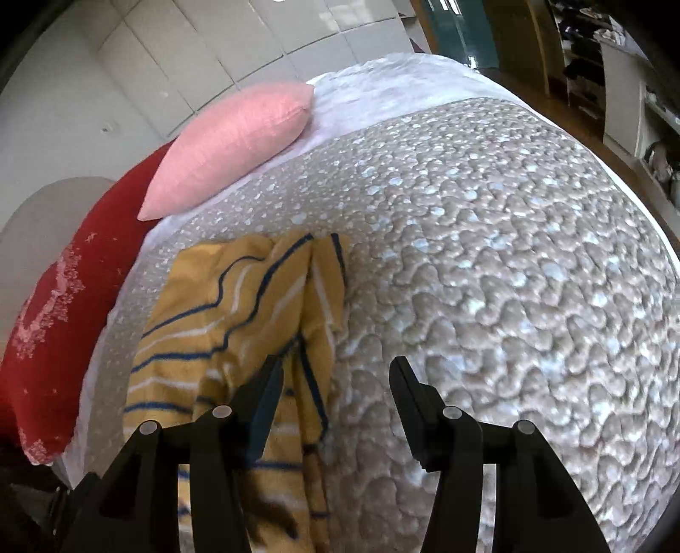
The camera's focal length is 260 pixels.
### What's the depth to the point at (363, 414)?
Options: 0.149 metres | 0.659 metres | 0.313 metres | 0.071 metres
0.149 metres

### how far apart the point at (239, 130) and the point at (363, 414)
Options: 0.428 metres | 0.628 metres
0.428 metres

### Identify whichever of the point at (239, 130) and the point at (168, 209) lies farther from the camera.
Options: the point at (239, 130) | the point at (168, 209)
the point at (168, 209)

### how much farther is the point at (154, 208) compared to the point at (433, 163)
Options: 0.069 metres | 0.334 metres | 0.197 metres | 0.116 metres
0.197 metres

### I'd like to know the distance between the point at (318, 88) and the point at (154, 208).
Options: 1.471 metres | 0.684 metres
0.684 metres

